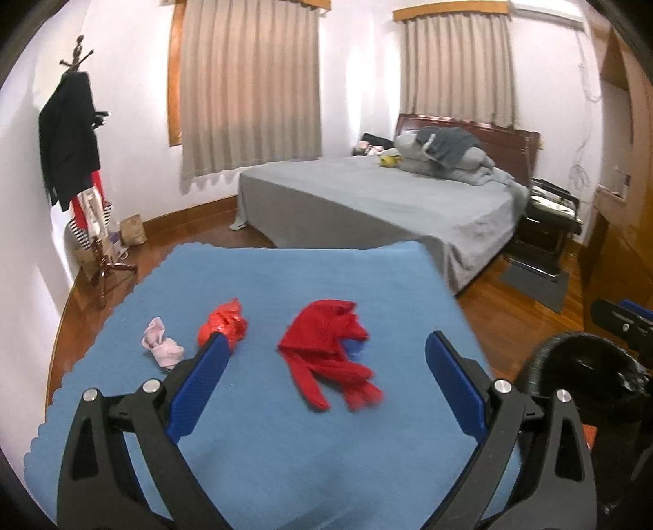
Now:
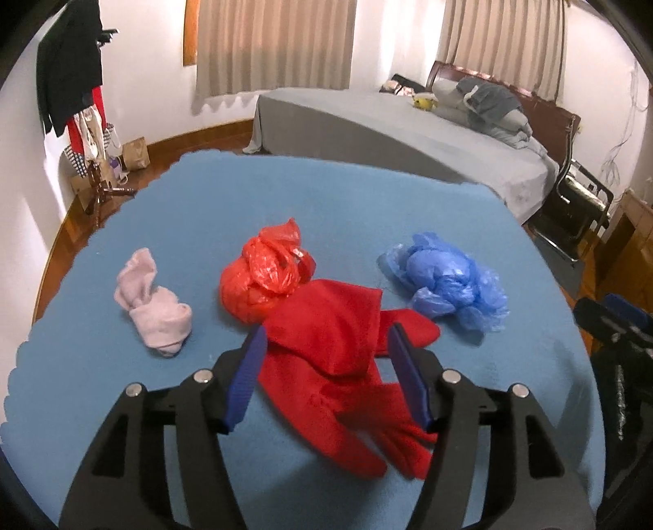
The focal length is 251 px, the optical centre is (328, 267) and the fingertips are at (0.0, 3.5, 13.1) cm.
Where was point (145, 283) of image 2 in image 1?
[159, 335]
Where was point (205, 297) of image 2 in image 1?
[191, 342]
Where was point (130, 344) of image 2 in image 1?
[150, 368]
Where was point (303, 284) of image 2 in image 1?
[239, 334]
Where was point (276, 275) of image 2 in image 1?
[223, 329]
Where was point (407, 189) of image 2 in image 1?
[332, 263]
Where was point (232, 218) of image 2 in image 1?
[207, 298]
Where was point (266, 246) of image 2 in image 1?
[218, 314]
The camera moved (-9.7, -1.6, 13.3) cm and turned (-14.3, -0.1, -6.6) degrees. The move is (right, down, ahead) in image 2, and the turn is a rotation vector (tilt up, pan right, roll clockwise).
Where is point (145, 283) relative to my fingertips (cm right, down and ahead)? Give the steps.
Same point in image 1: (159, 335)
Lens distortion: too large to triangulate
Depth ≈ 13.8 cm
Right of the camera ≈ -12.6 cm
Down from the camera ≈ 1.1 cm
From the fingertips = (right, down, depth) − fingertips = (-12.6, 1.1, 13.8) − (0.0, 3.5, 13.1) = (-12.6, -2.4, 0.7) cm
Between the fingers? no
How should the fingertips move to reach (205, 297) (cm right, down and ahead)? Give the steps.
Same point in image 1: (191, 342)
Lens distortion: too large to triangulate
Depth ≈ 17.6 cm
Right of the camera ≈ -9.5 cm
Down from the camera ≈ 2.4 cm
From the fingertips = (right, down, depth) − fingertips = (-9.5, 2.4, 17.6) − (0.0, 3.5, 13.1) = (-9.5, -1.1, 4.5) cm
Between the fingers? no
